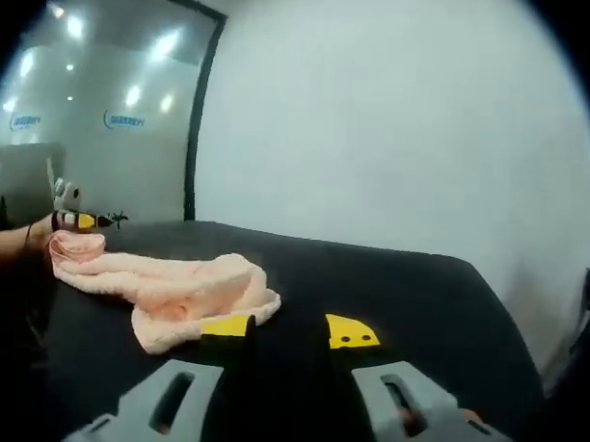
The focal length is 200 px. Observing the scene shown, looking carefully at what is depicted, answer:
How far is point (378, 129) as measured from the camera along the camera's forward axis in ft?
1.707

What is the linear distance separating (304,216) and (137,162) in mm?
883

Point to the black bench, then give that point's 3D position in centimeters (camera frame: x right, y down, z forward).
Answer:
[389, 282], at (15.9, 10.3, 30.4)

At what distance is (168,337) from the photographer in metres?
0.133

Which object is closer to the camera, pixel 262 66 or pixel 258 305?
pixel 258 305

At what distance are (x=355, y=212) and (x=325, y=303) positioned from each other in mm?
402

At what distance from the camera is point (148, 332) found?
0.432 ft

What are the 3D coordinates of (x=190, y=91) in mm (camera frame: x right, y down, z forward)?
(-626, -787, 925)

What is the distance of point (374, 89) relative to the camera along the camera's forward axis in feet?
1.650

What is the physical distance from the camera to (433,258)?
0.428 meters

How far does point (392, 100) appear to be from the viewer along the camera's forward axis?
0.479 m

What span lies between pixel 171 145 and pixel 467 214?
1.321 metres

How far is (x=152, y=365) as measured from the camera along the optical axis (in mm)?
101

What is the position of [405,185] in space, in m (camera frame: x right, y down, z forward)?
(0.306, -0.099, 0.501)

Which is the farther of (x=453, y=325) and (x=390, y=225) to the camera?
(x=390, y=225)

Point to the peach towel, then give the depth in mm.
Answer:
[177,291], 172 mm

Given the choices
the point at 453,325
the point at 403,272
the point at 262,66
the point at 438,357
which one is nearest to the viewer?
the point at 438,357

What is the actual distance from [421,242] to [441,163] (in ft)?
0.743

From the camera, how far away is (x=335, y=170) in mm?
613
